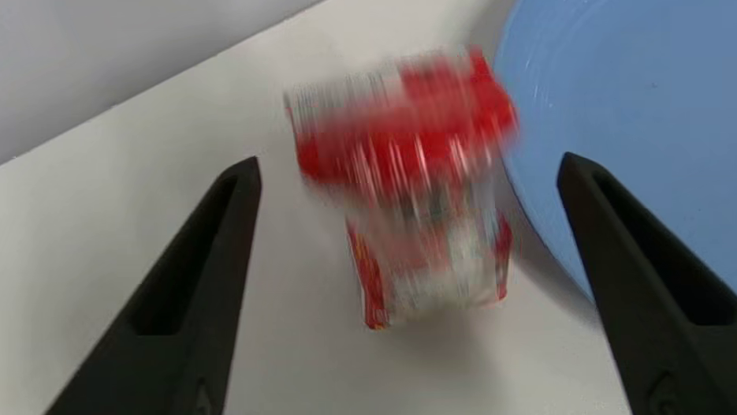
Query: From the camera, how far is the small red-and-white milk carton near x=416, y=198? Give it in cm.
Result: Maybe 11.4 centimeters.
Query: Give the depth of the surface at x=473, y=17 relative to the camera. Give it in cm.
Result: That's 22.5 centimeters.
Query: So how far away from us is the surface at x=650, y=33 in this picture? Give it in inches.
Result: About 7.9 inches.
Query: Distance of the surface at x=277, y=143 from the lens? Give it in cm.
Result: 21.7 centimeters, roughly.
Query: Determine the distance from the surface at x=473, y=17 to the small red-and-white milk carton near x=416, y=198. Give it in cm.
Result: Around 14.3 centimeters.
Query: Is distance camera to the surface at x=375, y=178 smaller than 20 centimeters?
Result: Yes
